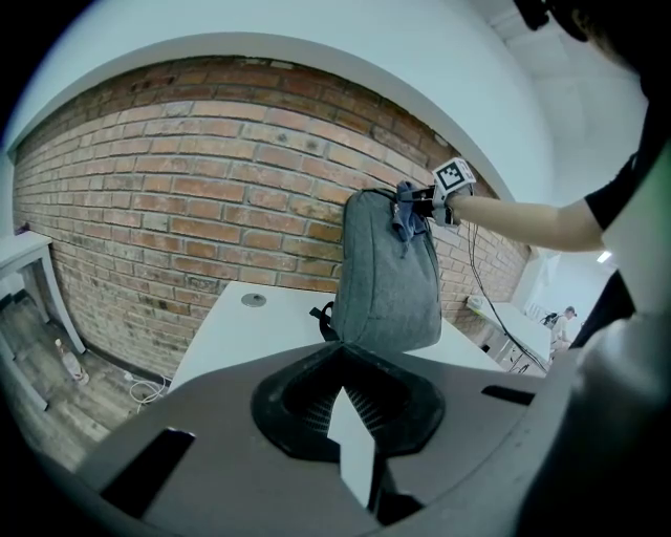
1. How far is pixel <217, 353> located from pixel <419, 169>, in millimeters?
767 millimeters
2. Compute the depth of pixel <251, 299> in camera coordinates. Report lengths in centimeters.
38.9 centimeters
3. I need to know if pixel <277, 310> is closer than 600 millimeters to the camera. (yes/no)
yes
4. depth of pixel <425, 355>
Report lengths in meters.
0.351 meters
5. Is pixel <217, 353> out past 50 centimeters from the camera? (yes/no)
no
